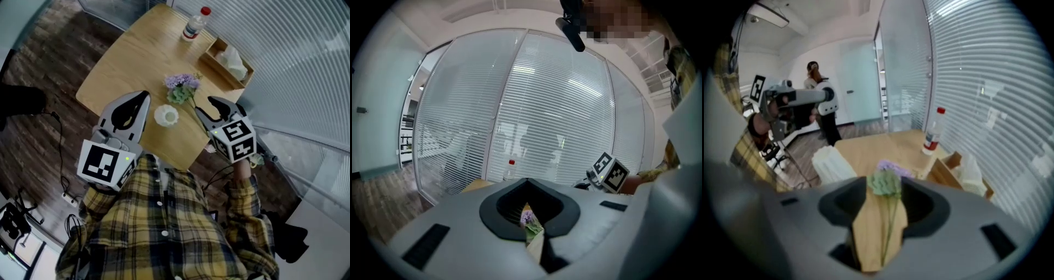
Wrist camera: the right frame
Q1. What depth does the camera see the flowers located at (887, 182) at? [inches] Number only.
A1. 7.9

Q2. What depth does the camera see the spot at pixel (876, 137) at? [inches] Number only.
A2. 20.8

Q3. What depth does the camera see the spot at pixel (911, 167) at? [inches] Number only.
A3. 12.7

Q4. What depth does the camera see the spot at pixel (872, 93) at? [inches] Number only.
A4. 83.6

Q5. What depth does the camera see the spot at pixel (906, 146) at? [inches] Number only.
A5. 17.2

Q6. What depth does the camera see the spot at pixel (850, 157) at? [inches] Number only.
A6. 15.7

